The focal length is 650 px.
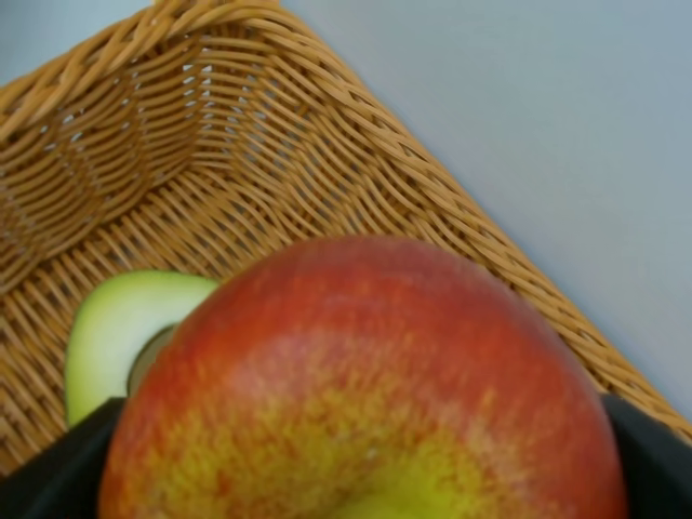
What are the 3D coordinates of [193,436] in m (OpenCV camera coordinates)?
(-0.017, 0.019, 0.072)

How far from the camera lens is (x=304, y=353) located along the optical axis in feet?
0.23

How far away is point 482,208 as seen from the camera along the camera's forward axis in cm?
23.1

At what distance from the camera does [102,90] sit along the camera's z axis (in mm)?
190

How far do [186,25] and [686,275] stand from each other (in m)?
0.17

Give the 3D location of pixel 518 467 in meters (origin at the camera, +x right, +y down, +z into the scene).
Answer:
(0.019, 0.023, 0.073)

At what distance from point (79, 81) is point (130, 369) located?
8.1 cm

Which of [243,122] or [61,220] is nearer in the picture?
[61,220]

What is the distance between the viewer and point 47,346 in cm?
21.0

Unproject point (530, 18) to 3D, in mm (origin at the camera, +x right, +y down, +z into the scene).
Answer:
(50, -67, 178)

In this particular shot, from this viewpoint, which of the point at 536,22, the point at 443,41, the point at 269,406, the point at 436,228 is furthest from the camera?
the point at 436,228

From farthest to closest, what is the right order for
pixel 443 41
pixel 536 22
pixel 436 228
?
pixel 436 228 → pixel 443 41 → pixel 536 22

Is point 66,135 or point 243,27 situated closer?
point 66,135

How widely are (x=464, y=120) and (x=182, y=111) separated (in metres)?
0.10

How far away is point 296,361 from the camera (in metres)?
0.07

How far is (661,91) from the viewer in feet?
0.55

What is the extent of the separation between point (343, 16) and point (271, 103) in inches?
1.47

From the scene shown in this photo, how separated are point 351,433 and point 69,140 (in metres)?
0.16

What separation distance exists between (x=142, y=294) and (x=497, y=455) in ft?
0.45

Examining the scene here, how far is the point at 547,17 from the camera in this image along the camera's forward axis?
17.5 centimetres

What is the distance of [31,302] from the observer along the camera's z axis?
212 mm

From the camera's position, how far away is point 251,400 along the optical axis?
0.07 metres
